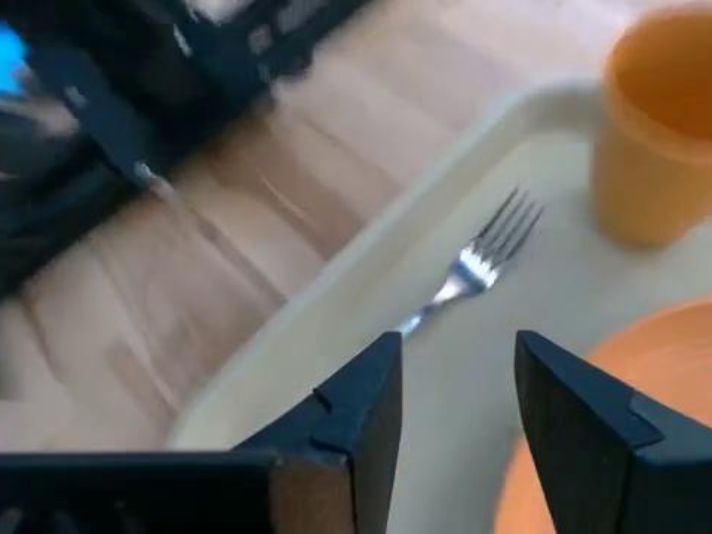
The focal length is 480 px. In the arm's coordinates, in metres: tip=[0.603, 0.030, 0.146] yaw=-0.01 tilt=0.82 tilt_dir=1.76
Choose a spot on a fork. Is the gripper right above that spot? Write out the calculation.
Fork: pixel (473, 270)
Going straight down, the gripper lands at: (499, 429)
Error right in the image ≈ -0.009 m
Error up in the image ≈ 0.087 m
Image right, in the arm's axes = (cos(yaw), sin(yaw)) = (cos(-0.01), sin(-0.01)) = (1.000, -0.010)
Image up, in the arm's axes = (-sin(yaw), cos(yaw)) = (0.010, 1.000)
Move = error right × image right + error up × image up = -0.009 × (1.000, -0.010) + 0.087 × (0.010, 1.000) = (-0.008, 0.087) m
Goal = tip + move = (0.603, 0.030) + (-0.008, 0.087) = (0.595, 0.117) m
Length of the move = √((-0.008)² + 0.087²) = 0.087 m
Lined up (within 0.02 m)? 0.087 ≥ 0.02, so no
